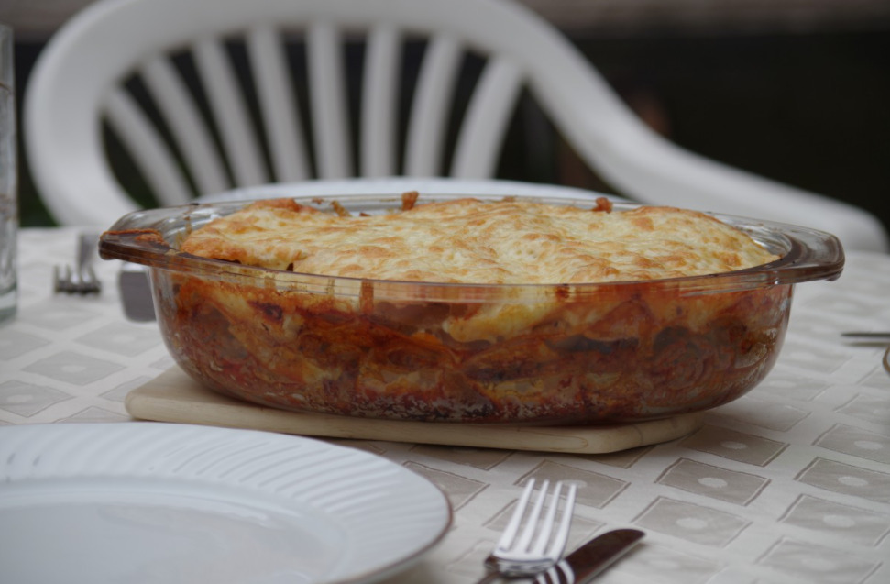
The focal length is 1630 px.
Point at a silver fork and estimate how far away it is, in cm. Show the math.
Location: (532, 534)
Opposite edges: (482, 583), (570, 483)
Size in the image = sqrt((570 - 482)**2 + (583 - 483)**2) = 133 px
True size ~ 5.3 cm
Distance from the camera = focal length * true size / size in the image = 1630 * 5.3 / 133 = 65.0 cm
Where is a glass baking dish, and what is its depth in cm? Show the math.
Location: (467, 331)
Opposite edges: (159, 320), (781, 342)
Size in the image = sqrt((781 - 159)**2 + (342 - 320)**2) = 622 px
True size ~ 29.2 cm
Distance from the camera = focal length * true size / size in the image = 1630 * 29.2 / 622 = 76.5 cm
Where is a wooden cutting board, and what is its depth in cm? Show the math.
Location: (258, 417)
Opposite edges: (125, 403), (697, 426)
Size in the image = sqrt((697 - 125)**2 + (426 - 403)**2) = 572 px
True size ~ 27.8 cm
Distance from the camera = focal length * true size / size in the image = 1630 * 27.8 / 572 = 79.2 cm
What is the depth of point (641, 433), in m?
0.782
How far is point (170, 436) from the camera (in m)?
0.706
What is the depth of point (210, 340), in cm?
79.9
